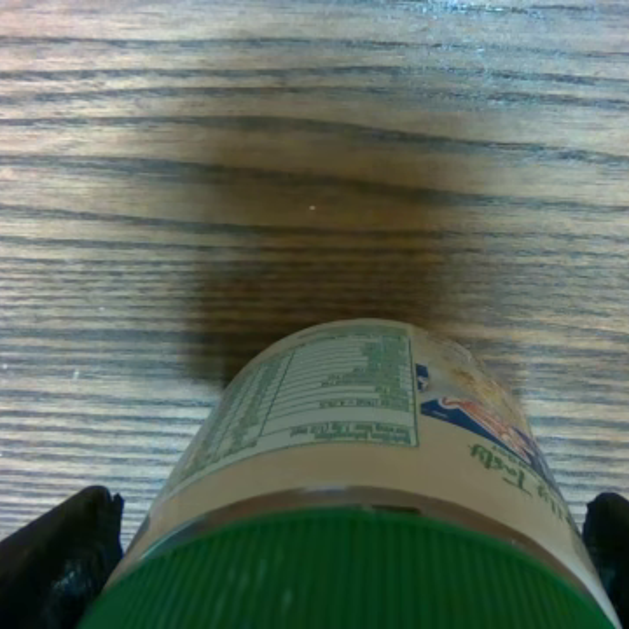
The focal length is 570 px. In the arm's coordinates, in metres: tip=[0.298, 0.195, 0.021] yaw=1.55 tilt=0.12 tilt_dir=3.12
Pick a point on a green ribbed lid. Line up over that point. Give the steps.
Green ribbed lid: at (320, 566)
Going straight down, the gripper lands at: (367, 433)
Error right in the picture ~ -0.004 m
Error up in the picture ~ 0.022 m, ignoring height (the point only appears below the landing spot because of the viewpoint)
Picture right, in the arm's axes = (cos(yaw), sin(yaw)) = (cos(1.55), sin(1.55)) = (0.021, 1.000)
Picture up, in the arm's axes = (-sin(yaw), cos(yaw)) = (-1.000, 0.021)
Move = error right * picture right + error up * picture up = -0.004 * (0.021, 1.000) + 0.022 * (-1.000, 0.021) = (-0.022, -0.004) m
Target = tip + move = (0.298, 0.195) + (-0.022, -0.004) = (0.276, 0.191) m
Length of the move = sqrt((-0.022)**2 + (-0.004)**2) = 0.022 m
Lined up to begin with (within 0.02 m)? 0.022 >= 0.02, so no
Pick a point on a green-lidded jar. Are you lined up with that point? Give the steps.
Green-lidded jar: at (359, 509)
Going straight down, the gripper lands at: (367, 433)
Error right in the picture ~ -0.001 m
Error up in the picture ~ 0.024 m, ignoring height (the point only appears below the landing spot because of the viewpoint)
Picture right, in the arm's axes = (cos(yaw), sin(yaw)) = (cos(1.55), sin(1.55)) = (0.021, 1.000)
Picture up, in the arm's axes = (-sin(yaw), cos(yaw)) = (-1.000, 0.021)
Move = error right * picture right + error up * picture up = -0.001 * (0.021, 1.000) + 0.024 * (-1.000, 0.021) = (-0.024, 0.000) m
Target = tip + move = (0.298, 0.195) + (-0.024, 0.000) = (0.274, 0.195) m
Length of the move = sqrt((-0.024)**2 + 0.000**2) = 0.024 m
Lined up (within 0.02 m)? 0.024 >= 0.02, so no
